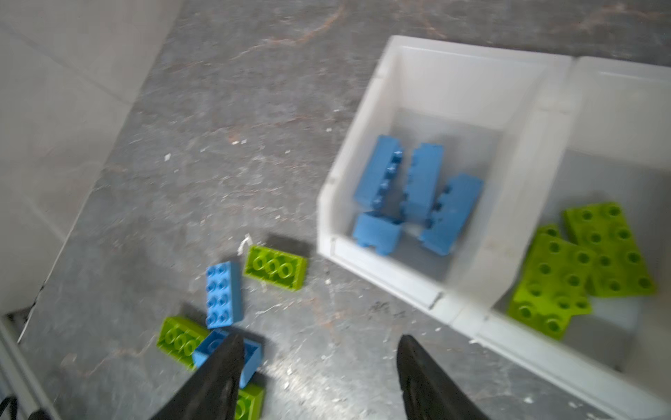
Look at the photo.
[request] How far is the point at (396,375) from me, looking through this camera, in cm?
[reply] Roughly 21.5 cm.
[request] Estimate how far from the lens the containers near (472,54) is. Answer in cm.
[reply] It's about 17.3 cm away.
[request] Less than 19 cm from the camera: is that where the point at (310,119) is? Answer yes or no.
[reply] no
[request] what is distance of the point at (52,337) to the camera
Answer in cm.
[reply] Approximately 34.9 cm.
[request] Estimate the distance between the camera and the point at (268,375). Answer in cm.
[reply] I'd say 24.5 cm.
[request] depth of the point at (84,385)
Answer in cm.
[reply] Roughly 31.2 cm from the viewpoint.
